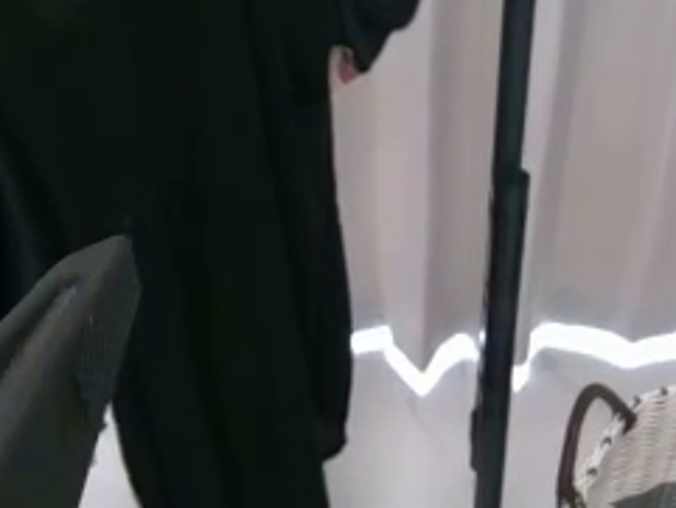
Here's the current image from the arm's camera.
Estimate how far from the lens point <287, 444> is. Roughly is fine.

Point <287, 444> is at a depth of 0.8 m.

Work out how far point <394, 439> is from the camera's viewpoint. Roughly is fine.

In camera coordinates, point <394, 439> has a depth of 1.4 m.

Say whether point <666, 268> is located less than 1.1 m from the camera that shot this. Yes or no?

no

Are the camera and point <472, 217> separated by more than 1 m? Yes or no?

yes

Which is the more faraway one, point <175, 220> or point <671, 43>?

Of point <175, 220> and point <671, 43>, the more distant from the viewpoint is point <671, 43>.

